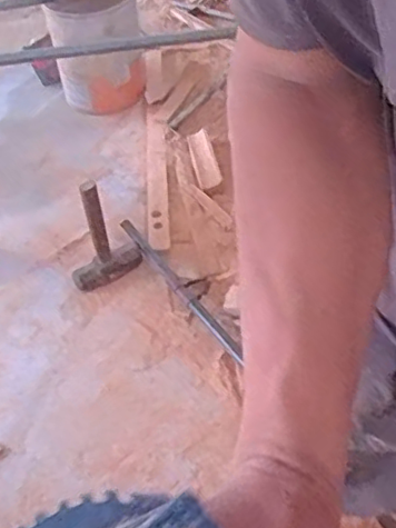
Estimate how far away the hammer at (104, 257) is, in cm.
150.7
